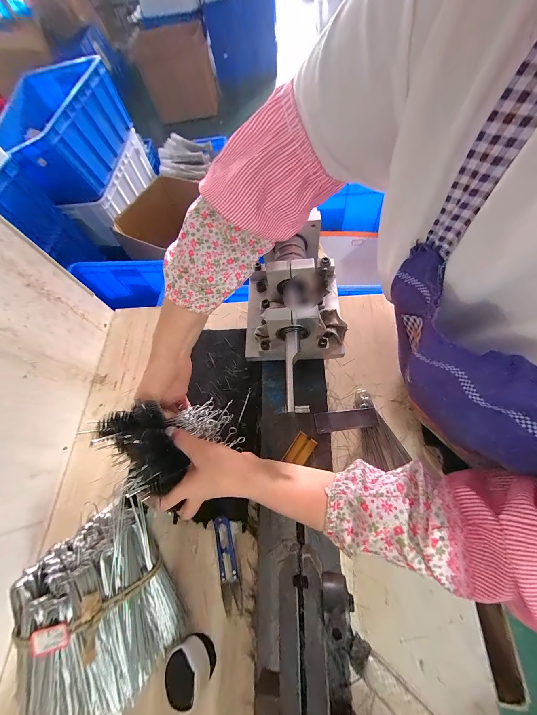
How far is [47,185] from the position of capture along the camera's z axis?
992 mm

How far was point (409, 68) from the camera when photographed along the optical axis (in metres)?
0.138

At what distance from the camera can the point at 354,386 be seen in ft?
1.357

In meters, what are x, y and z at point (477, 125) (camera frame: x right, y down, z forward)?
(0.118, -0.131, 0.136)

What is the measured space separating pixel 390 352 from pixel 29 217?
1459mm

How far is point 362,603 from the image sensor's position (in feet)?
0.997

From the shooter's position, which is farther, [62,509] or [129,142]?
[129,142]

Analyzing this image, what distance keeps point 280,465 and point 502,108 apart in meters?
0.315

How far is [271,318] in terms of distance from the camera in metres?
0.271

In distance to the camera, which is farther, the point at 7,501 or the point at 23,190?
the point at 23,190

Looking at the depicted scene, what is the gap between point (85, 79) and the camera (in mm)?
1044

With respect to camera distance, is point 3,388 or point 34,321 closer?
point 3,388

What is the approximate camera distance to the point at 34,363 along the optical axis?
14.36 inches

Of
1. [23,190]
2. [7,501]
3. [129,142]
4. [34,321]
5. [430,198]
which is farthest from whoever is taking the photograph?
[129,142]

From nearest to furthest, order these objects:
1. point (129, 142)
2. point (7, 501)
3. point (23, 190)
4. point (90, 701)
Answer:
point (90, 701) → point (7, 501) → point (23, 190) → point (129, 142)

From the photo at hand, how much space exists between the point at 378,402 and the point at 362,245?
637 mm

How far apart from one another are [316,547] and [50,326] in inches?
20.24

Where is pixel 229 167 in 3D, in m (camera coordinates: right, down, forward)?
(-0.040, -0.196, 0.249)

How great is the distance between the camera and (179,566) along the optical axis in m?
0.340

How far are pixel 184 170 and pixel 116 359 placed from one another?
4.956 feet

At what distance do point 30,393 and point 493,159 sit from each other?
55.5 centimetres

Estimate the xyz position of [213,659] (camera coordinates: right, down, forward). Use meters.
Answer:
(-0.067, 0.369, 0.295)

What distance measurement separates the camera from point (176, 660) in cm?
29.4
